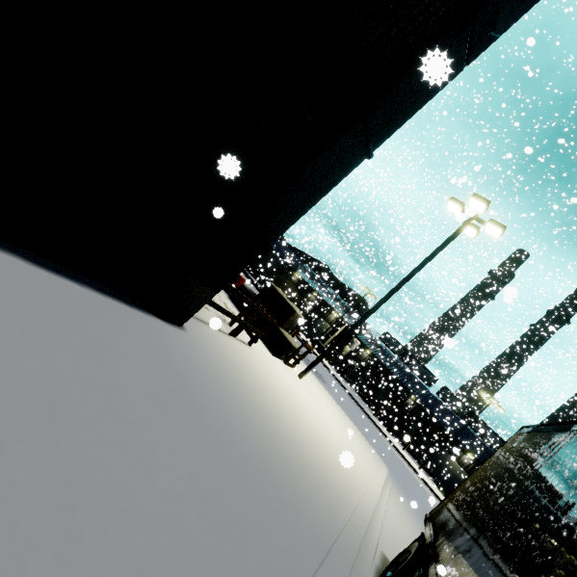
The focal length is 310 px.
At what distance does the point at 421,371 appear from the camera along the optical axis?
50107mm

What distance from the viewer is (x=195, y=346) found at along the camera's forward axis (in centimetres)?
568

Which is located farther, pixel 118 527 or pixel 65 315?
pixel 65 315

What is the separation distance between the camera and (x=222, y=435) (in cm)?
408

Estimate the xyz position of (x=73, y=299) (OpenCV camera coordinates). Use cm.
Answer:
(-253, 13, 358)

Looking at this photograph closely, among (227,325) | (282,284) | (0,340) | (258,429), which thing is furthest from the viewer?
(282,284)

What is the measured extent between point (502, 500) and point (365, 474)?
6.15 m

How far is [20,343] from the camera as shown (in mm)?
2520

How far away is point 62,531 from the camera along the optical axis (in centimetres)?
178

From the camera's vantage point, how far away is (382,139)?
230 inches

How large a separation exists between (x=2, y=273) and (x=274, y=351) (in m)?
10.0

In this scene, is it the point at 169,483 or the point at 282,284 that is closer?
the point at 169,483

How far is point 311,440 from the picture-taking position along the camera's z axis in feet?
24.2

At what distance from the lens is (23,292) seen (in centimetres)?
300

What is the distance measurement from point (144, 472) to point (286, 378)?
8.14 meters

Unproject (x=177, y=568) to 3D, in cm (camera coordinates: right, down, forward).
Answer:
(-79, 201, 220)

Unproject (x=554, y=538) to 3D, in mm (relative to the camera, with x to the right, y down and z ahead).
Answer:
(2141, 2022, 2517)

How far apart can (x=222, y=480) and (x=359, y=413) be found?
24911 millimetres

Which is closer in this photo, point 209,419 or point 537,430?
point 209,419

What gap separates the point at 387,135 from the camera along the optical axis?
5.85 m

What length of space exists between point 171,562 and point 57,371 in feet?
5.74

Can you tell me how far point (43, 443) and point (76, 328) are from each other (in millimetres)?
1431

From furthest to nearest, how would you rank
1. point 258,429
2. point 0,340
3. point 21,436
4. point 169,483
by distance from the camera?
point 258,429 → point 169,483 → point 0,340 → point 21,436
